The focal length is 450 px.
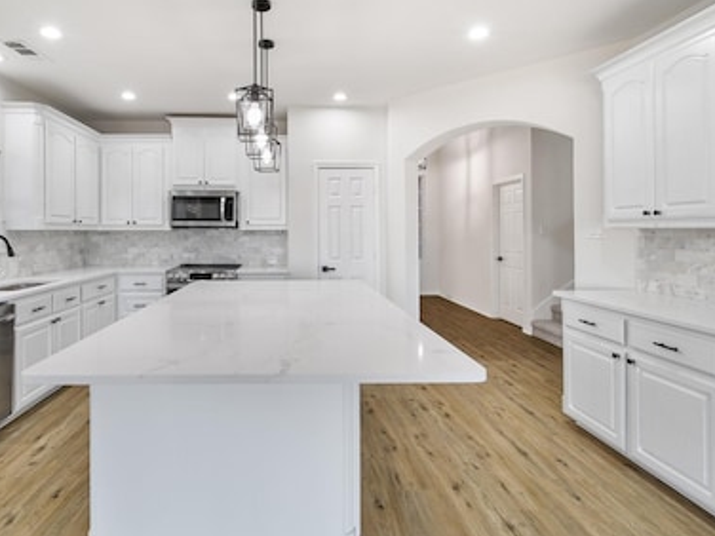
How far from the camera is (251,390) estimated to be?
165 centimetres

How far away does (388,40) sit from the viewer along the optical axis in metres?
3.20

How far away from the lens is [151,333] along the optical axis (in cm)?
170

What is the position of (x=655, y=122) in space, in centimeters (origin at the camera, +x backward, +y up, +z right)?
(-286, 88, 171)

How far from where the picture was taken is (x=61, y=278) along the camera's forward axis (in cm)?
362

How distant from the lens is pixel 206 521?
5.49 feet

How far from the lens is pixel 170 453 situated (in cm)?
162

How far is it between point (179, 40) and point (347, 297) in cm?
216

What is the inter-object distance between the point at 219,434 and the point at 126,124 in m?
4.74

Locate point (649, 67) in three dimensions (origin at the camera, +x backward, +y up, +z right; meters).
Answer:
(-2.85, 1.21, 1.69)

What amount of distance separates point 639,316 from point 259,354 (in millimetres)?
2115

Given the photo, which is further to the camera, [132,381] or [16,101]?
[16,101]

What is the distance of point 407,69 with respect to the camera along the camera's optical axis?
12.6ft

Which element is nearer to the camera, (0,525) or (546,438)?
(0,525)

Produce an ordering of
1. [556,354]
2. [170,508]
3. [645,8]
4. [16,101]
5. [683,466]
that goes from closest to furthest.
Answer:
1. [170,508]
2. [683,466]
3. [645,8]
4. [16,101]
5. [556,354]

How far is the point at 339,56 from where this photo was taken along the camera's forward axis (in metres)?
3.41

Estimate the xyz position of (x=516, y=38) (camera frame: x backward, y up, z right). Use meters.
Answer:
(-3.31, 1.68, 1.11)

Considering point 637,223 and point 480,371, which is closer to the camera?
point 480,371

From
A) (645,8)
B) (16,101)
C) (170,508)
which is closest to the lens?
(170,508)

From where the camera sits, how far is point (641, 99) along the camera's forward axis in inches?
115

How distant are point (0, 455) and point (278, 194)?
3355 mm

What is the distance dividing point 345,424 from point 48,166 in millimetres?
3690

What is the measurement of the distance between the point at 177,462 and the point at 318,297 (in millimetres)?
1275
